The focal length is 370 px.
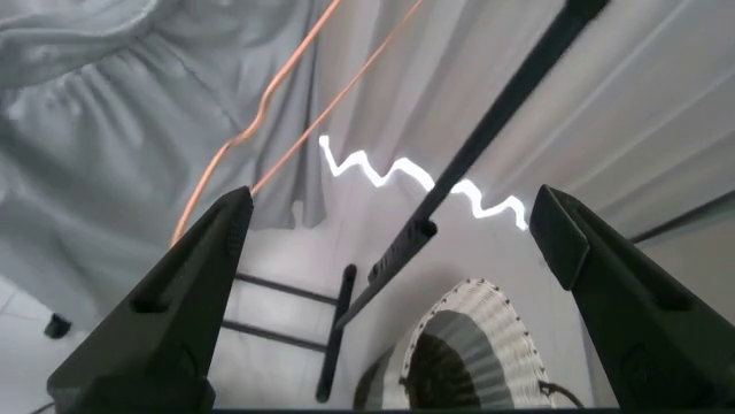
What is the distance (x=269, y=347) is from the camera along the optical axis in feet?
3.438

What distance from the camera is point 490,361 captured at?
0.893m

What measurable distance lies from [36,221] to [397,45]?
0.828 m

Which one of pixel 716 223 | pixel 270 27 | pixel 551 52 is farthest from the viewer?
pixel 716 223

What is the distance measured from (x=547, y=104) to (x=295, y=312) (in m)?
0.936

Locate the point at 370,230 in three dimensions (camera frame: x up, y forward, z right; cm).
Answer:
(-8.1, 127.7, 1.8)

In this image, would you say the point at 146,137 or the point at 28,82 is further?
the point at 146,137

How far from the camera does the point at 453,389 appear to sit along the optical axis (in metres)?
1.015

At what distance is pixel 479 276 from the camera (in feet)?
4.258

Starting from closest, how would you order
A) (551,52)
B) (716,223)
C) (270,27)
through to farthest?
(551,52) → (270,27) → (716,223)

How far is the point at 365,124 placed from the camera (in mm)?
1210

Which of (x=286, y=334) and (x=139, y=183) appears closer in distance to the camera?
(x=139, y=183)

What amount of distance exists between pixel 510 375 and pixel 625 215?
948 mm

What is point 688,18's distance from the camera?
75.3cm

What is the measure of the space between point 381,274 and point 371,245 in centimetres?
59.7

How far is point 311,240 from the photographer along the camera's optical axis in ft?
3.973

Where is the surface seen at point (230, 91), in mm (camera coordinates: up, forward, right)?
(132, 423, -154)

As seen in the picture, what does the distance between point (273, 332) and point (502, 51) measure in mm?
970

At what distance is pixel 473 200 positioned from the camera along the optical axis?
1437 millimetres

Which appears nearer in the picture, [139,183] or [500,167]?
[139,183]

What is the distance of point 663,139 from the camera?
3.390 feet

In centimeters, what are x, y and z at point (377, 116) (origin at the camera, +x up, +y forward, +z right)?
(28.3, 116.9, 3.8)

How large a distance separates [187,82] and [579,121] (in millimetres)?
1022
